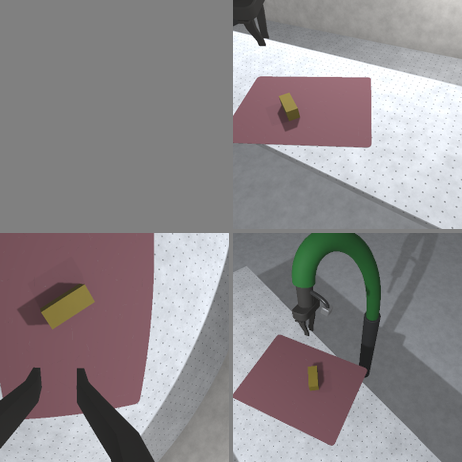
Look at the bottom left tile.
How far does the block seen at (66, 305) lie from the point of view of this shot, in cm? 36.5 cm
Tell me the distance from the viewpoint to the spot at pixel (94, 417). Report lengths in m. 0.101 m
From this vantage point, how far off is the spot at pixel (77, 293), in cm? 36.5 cm
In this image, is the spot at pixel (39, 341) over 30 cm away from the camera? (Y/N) Y
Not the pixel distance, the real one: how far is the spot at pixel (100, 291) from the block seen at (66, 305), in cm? 9.6 cm
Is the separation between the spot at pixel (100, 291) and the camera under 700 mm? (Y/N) Y
